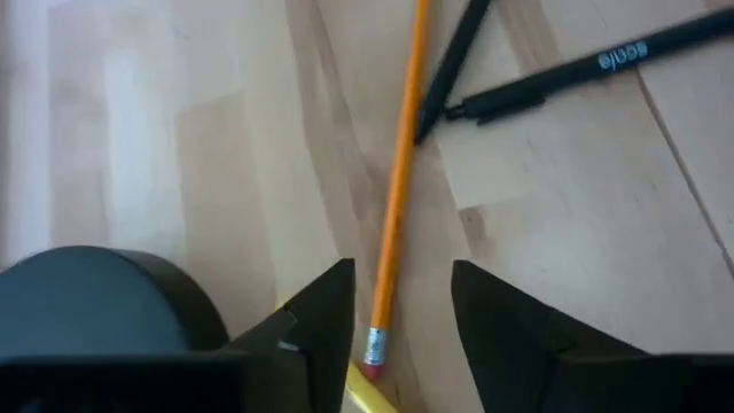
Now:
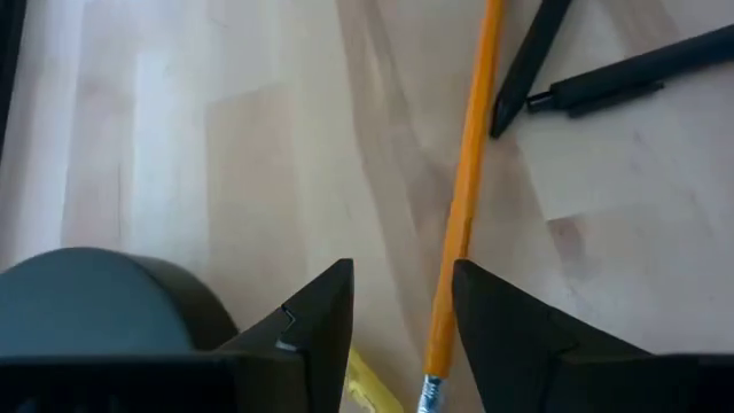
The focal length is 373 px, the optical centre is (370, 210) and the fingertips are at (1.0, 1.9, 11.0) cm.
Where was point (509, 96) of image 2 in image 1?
[430, 108]
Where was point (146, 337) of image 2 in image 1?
[140, 329]
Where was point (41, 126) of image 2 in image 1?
[18, 129]
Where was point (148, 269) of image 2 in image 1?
[137, 263]
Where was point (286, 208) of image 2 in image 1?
[249, 205]
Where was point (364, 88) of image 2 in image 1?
[312, 97]
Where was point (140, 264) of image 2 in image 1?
[129, 259]
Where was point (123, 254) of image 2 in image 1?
[113, 250]
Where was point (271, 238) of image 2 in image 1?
[238, 231]
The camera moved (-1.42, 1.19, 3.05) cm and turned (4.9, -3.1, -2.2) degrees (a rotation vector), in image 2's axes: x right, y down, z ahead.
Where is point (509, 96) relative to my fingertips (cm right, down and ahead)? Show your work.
Match in image 1: (430, 108)
Lens distortion: small
Without the rotation = (430, 108) rotated by (-4.9, 3.1, 2.2) degrees = (453, 143)
Parallax in x = 453 - 509 = -56 px
Pixels from centre = 453 - 370 = 83 px
Depth = (focal length · move right - pixels from centre · move ahead) / parallax = (373 · (-1.42) - 83 · 3.05) / (-56) = (-529.66 - 253.15) / (-56) = -782.81 / (-56) = 14.0 cm
Right of the camera = (x - centre x) · depth / focal length = (509 - 370) · 14.0 / 373 = 5.2 cm
Down from the camera = (y - centre y) · depth / focal length = (96 - 210) · 14.0 / 373 = -4.3 cm
Offset = (right, down, depth) - fingertips = (5.2, -4.3, 14.0) - (1.0, 1.9, 11.0) = (4.2, -6.2, 3.0) cm
Would closing now pinch that exact spot? no
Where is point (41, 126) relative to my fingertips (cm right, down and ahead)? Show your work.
Match in image 1: (18, 129)
Lens distortion: small
Without the rotation = (18, 129) rotated by (-4.9, 3.1, 2.2) degrees = (62, 153)
Parallax in y = 153 - 126 = 27 px
Pixels from centre = 153 - 210 = -57 px
Depth = (focal length · move down - pixels from centre · move ahead) / parallax = (373 · 1.19 - (-57) · 3.05) / 27 = (443.87 - (-173.85)) / 27 = 617.72 / 27 = 22.9 cm
Right of the camera ≈ -20.5 cm
Down from the camera ≈ -5.2 cm
Offset = (right, down, depth) - fingertips = (-20.5, -5.2, 22.9) - (1.0, 1.9, 11.0) = (-21.5, -7.1, 11.9) cm
Would closing now pinch that exact spot? no
